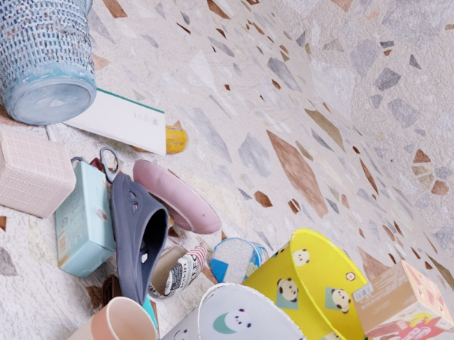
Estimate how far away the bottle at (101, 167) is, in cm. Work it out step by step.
Opposite edges: (94, 158), (173, 226)
True size parallel to the image plane ≈ 18.0 cm
Apparent size = √((173 − 94)² + (226 − 158)²) = 104 px
Focal length ≈ 690 px
Distance from the camera = focal length × true size / apparent size = 690 × 18.0 / 104 = 119.4 cm
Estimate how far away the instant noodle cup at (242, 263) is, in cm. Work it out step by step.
Opposite edges: (209, 259), (267, 259)
True size parallel to the image plane ≈ 11.1 cm
Apparent size = 267 − 209 = 58 px
Distance from the camera = focal length × true size / apparent size = 690 × 11.1 / 58 = 132.1 cm
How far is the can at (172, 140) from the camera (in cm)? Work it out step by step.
Opposite edges: (134, 150), (178, 124)
True size parallel to the image plane ≈ 10.6 cm
Apparent size = √((178 − 134)² + (150 − 124)²) = 51 px
Distance from the camera = focal length × true size / apparent size = 690 × 10.6 / 51 = 143.4 cm
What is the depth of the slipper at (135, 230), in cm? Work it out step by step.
Opposite edges: (128, 175), (140, 303)
True size parallel to the image plane ≈ 19.2 cm
Apparent size = √((140 − 128)² + (303 − 175)²) = 129 px
Distance from the camera = focal length × true size / apparent size = 690 × 19.2 / 129 = 102.7 cm
